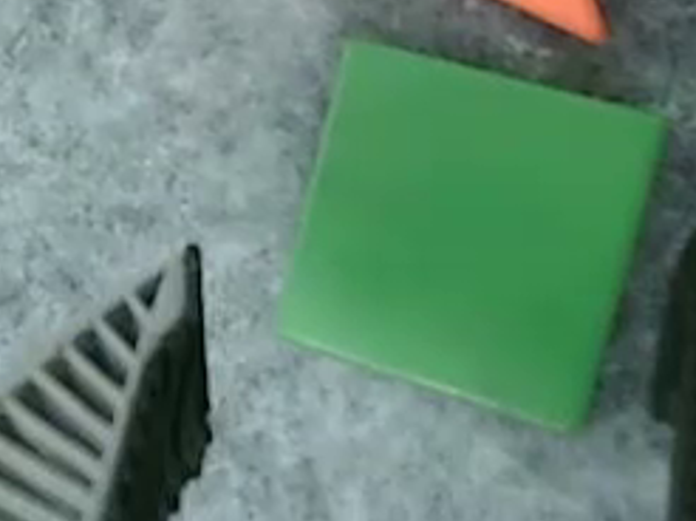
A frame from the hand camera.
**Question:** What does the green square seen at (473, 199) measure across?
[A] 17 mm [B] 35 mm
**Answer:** [B] 35 mm

